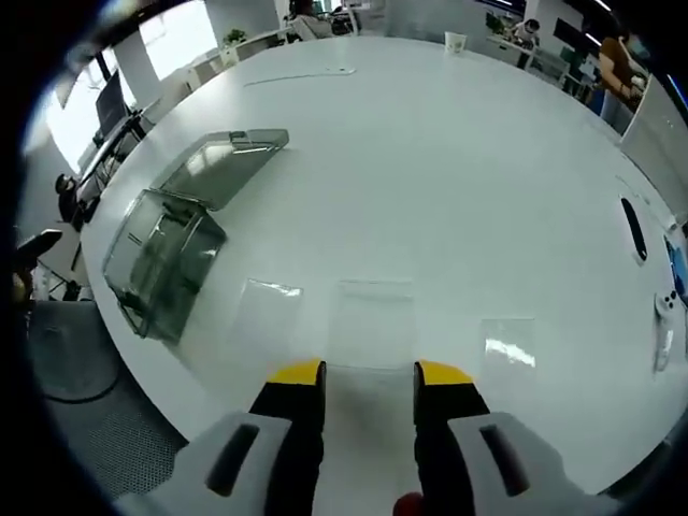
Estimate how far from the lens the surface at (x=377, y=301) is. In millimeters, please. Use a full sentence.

Looking through the camera, the surface at (x=377, y=301) is about 149 mm away.

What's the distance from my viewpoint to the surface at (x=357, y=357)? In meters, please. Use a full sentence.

The surface at (x=357, y=357) sits 0.135 m from the camera.

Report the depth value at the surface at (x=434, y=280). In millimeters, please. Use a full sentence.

The distance between the lens and the surface at (x=434, y=280) is 152 mm.

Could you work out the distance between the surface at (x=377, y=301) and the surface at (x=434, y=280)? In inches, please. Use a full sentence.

Taking depth into account, the surface at (x=377, y=301) and the surface at (x=434, y=280) are 1.7 in apart.

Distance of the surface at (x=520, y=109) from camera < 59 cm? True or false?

true

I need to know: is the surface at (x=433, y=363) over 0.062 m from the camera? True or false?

true

